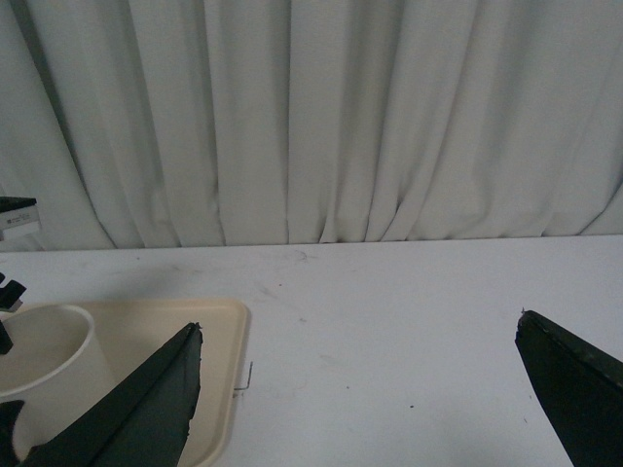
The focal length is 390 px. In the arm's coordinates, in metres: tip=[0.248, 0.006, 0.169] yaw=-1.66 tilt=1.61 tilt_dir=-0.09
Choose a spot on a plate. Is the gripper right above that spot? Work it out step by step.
Plate: at (223, 326)
Going straight down, the gripper lands: below the image
Offset right in the image ≈ -0.121 m
Offset up in the image ≈ 0.281 m
Image right, in the arm's axes = (cos(yaw), sin(yaw)) = (cos(-1.66), sin(-1.66)) = (-0.089, -0.996)
Image up, in the arm's axes = (-sin(yaw), cos(yaw)) = (0.996, -0.089)
Move = offset right × image right + offset up × image up = -0.121 × (-0.089, -0.996) + 0.281 × (0.996, -0.089) = (0.291, 0.096) m
Target = tip + move = (0.248, 0.006) + (0.291, 0.096) = (0.539, 0.102) m
Length of the move = √(0.291² + 0.096²) = 0.306 m
Lined up (within 0.02 m)? 0.306 ≥ 0.02, so no
